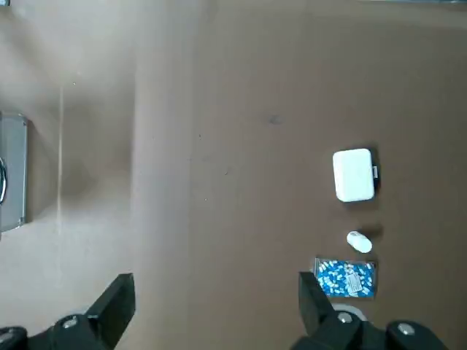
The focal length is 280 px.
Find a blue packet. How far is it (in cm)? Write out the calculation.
Position in the image: (343, 278)
Edges: (343, 297), (345, 260)
Size in pixels = sqrt((345 - 343)^2 + (297 - 260)^2) = 37 px
Actual size ≈ 8.3 cm
Distance from the camera = focal length * actual size / size in pixels = 280 * 8.3 / 37 = 62.8 cm
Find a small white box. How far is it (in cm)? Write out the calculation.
Position in the image: (354, 175)
Edges: (352, 149), (358, 201)
Size in pixels = sqrt((358 - 352)^2 + (201 - 149)^2) = 52 px
Actual size ≈ 10.9 cm
Distance from the camera = focal length * actual size / size in pixels = 280 * 10.9 / 52 = 58.7 cm
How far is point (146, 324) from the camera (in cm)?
64.9
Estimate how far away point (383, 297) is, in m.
0.639
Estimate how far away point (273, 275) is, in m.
0.639
